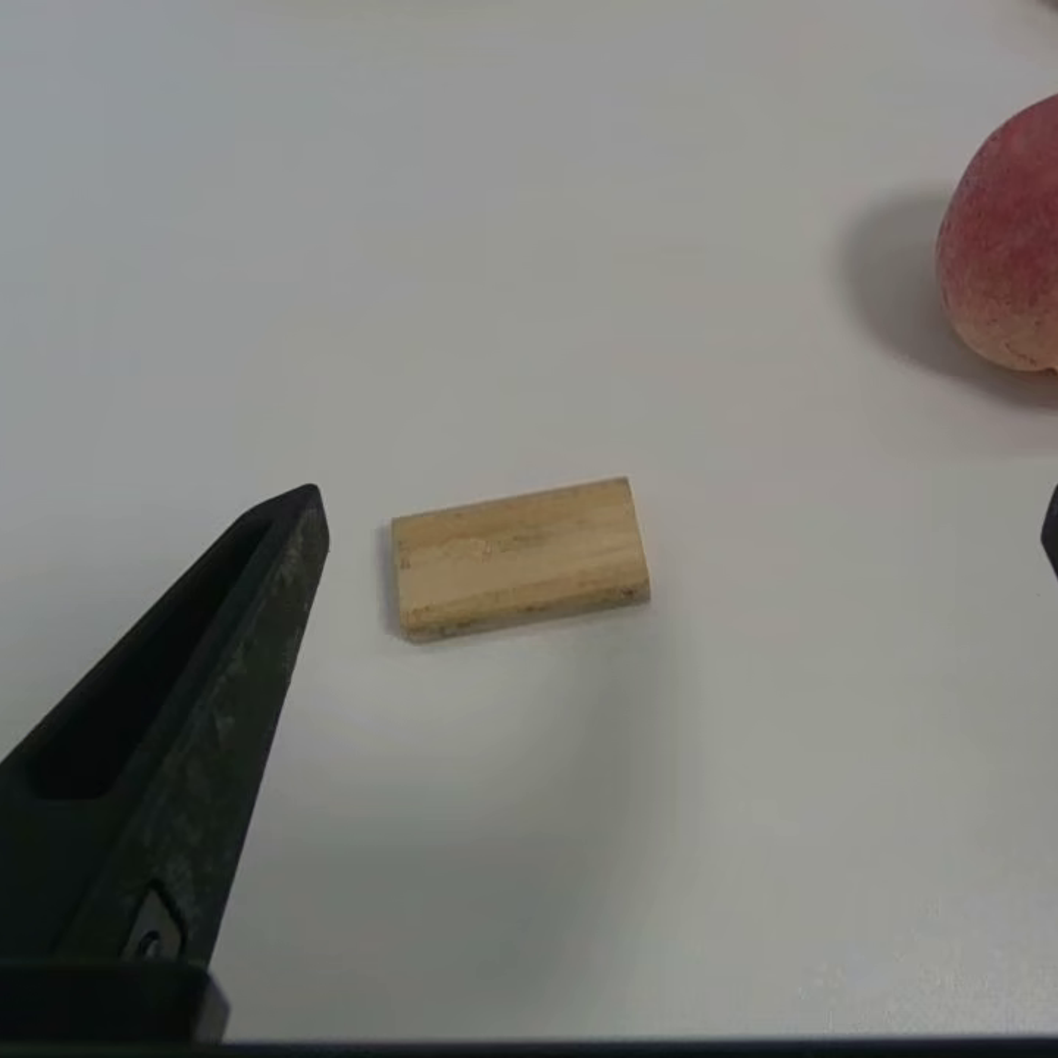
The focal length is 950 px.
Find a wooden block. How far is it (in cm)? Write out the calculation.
Location: (519, 556)
Edges: (390, 584), (643, 538)
Size in the image = sqrt((643 - 390)**2 + (584 - 538)**2) = 257 px
True size ~ 6.3 cm
Distance from the camera = focal length * true size / size in the image = 950 * 6.3 / 257 = 23.3 cm
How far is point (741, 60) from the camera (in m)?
0.32
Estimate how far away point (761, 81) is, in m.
0.32
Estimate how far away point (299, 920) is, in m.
0.22
